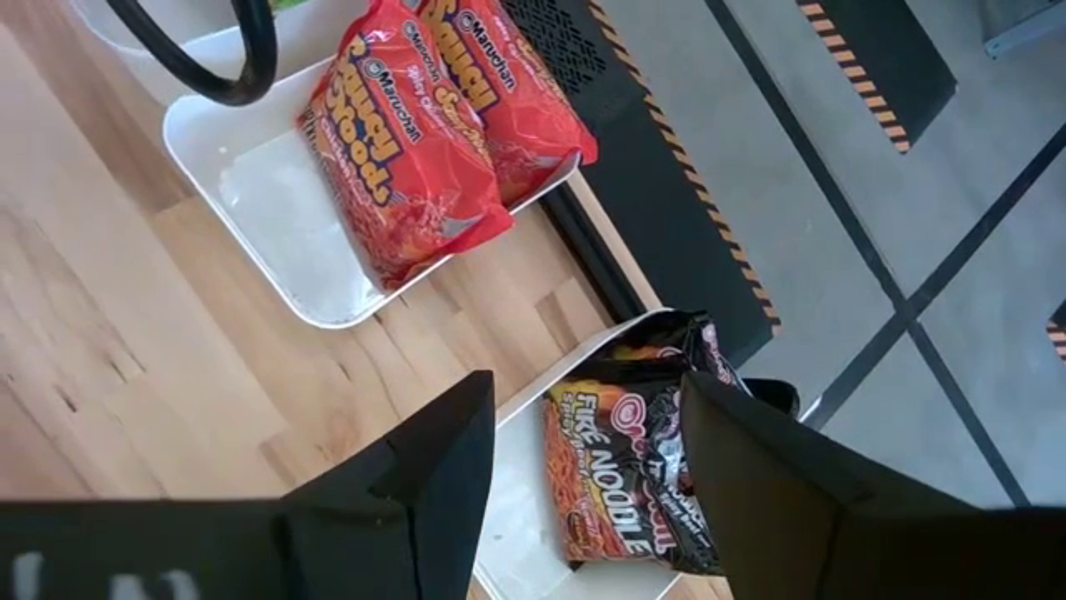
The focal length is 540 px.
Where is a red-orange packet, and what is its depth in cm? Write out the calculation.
Position in the image: (390, 125)
Endpoints: (344, 37), (455, 252)
Size in the image = √((455 − 344)² + (252 − 37)²) = 242 px
True size ≈ 13.1 cm
Distance = focal length × true size / size in the image = 540 × 13.1 / 242 = 29.2 cm
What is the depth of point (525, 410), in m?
0.379
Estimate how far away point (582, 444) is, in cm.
33.6
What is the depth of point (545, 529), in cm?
37.2
